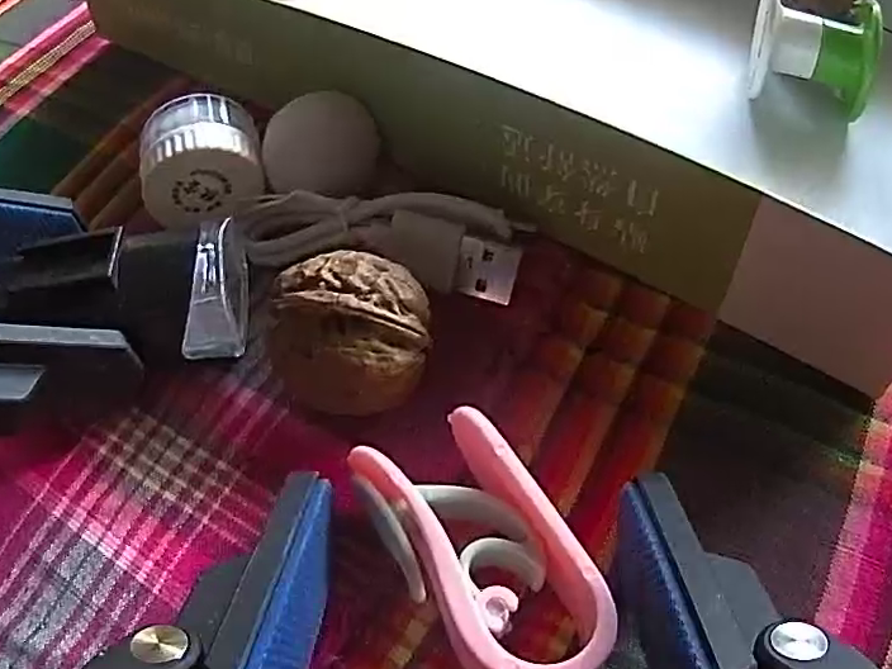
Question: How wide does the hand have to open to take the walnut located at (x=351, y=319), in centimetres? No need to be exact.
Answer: Best guess: 3 cm.

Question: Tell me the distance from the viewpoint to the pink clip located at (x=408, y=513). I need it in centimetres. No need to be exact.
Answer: Depth: 11 cm.

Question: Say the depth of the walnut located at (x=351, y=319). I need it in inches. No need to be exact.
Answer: About 5 in.

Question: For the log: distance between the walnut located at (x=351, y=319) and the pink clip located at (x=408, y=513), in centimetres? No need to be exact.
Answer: Looks like 3 cm.

